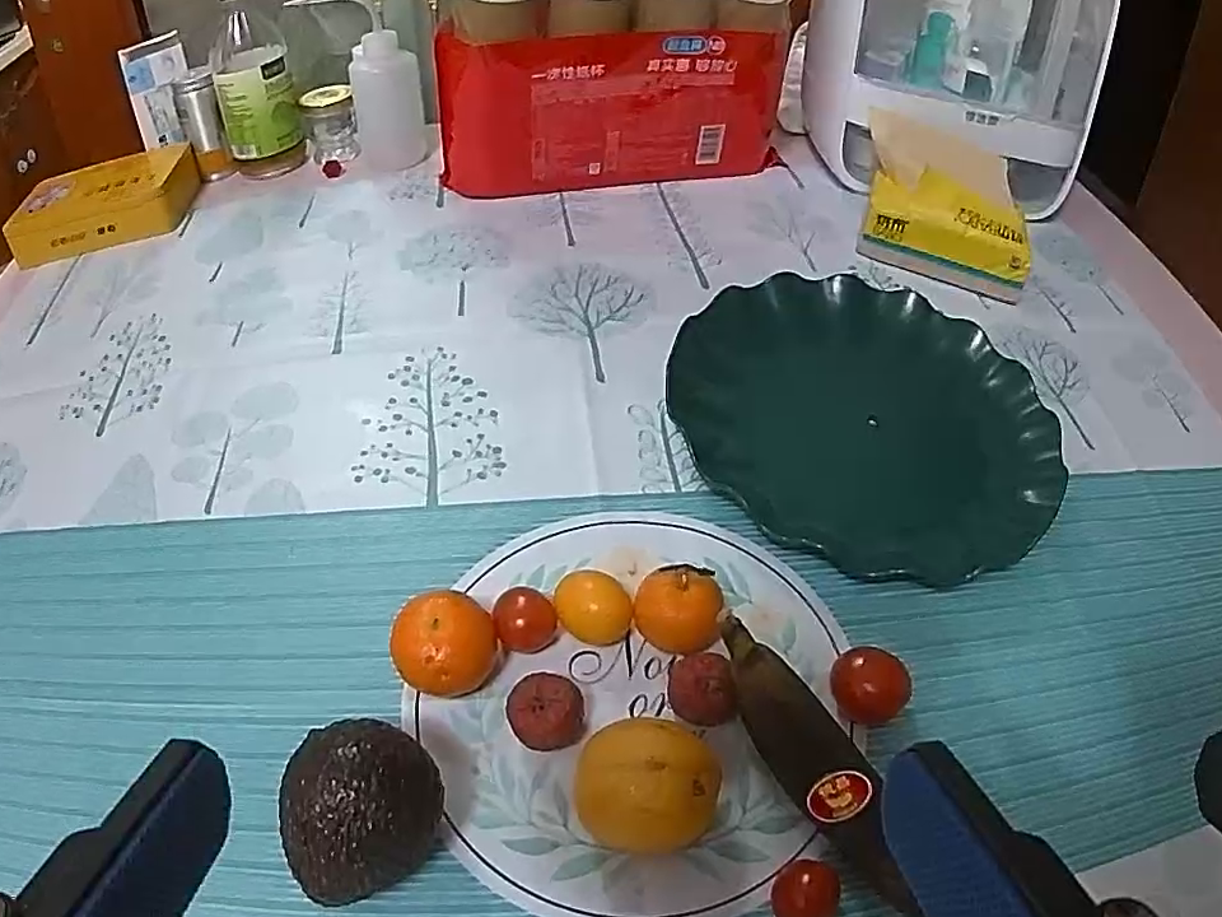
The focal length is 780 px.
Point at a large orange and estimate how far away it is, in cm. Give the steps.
Pixel: (441, 643)
Opposite edges: (390, 643), (497, 643)
Size in the image = 497 - 390 = 107 px
True size: about 4.4 cm
Depth = focal length * true size / size in the image = 780 * 4.4 / 107 = 32.1 cm
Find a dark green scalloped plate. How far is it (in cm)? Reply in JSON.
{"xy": [866, 426], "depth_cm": 42.1}
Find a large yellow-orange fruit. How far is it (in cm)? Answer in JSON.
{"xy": [647, 787], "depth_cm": 25.8}
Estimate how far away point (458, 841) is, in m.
0.293
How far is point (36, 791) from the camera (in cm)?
29.8
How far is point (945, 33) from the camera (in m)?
0.532
